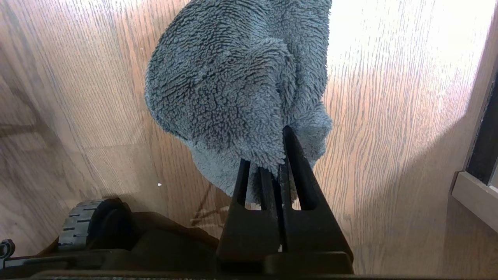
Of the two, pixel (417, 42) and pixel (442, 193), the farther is pixel (442, 193).
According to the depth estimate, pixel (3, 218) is 55.2 cm from the camera.
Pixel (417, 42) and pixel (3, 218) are 90.4 cm apart.
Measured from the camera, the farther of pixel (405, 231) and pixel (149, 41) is pixel (405, 231).
